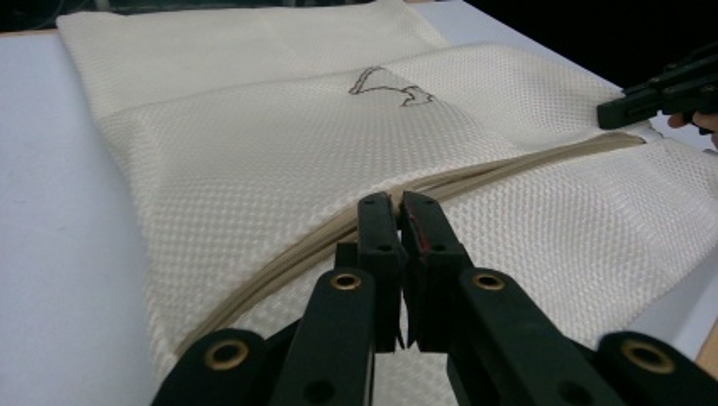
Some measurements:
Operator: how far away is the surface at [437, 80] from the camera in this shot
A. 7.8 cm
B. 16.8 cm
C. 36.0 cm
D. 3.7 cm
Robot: C. 36.0 cm
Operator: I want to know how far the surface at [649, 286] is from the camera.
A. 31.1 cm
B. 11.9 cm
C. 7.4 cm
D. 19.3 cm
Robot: D. 19.3 cm
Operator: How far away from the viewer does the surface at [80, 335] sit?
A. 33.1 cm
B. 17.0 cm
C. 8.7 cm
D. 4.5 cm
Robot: B. 17.0 cm
